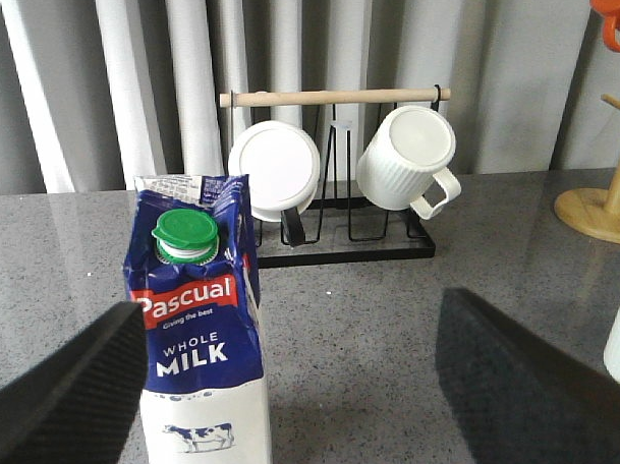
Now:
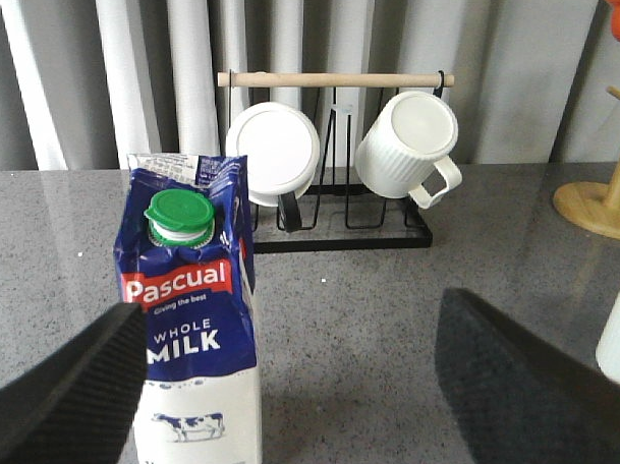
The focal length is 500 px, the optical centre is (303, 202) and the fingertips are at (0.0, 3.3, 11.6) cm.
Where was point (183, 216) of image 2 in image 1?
[189, 234]
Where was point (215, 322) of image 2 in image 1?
[222, 335]
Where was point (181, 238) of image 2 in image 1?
[188, 255]
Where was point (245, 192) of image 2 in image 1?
[248, 210]
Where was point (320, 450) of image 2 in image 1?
[328, 458]
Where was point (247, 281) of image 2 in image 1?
[253, 295]
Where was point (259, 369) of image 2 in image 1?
[266, 381]
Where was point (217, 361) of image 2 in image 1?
[225, 373]
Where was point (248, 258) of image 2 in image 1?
[253, 273]
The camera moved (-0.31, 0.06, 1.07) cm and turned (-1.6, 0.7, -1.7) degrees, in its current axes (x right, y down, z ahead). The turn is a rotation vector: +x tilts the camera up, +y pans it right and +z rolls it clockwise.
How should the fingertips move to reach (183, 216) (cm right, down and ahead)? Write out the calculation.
Match in image 1: (189, 234)
Lens distortion: small
Corrected for the turn = (189, 234) rotated by (1.6, -0.7, 1.7) degrees = (182, 217)
Disparity in x = 182 - 183 = -1 px, too small to triangulate
Depth ≈ 23.8 cm
Right of the camera = (x - centre x) × depth / focal length = (183 - 303) × 23.8 / 500 = -5.7 cm
Down from the camera = (y - centre y) × depth / focal length = (216 - 202) × 23.8 / 500 = 0.7 cm
From the fingertips = (right, down, depth) - fingertips = (-5.7, 0.7, 23.8) - (0.0, 3.3, 11.6) = (-5.7, -2.6, 12.2) cm
Is that point where the fingertips would close? no
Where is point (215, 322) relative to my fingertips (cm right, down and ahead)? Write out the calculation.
Match in image 1: (222, 335)
Lens distortion: small
Corrected for the turn = (222, 335) rotated by (1.6, -0.7, 1.7) degrees = (213, 318)
Disparity in y = 318 - 322 = -4 px, too small to triangulate
Depth ≈ 25.4 cm
Right of the camera = (x - centre x) × depth / focal length = (215 - 303) × 25.4 / 500 = -4.5 cm
Down from the camera = (y - centre y) × depth / focal length = (322 - 202) × 25.4 / 500 = 6.1 cm
From the fingertips = (right, down, depth) - fingertips = (-4.5, 6.1, 25.4) - (0.0, 3.3, 11.6) = (-4.5, 2.8, 13.8) cm
Is that point where the fingertips would close? no
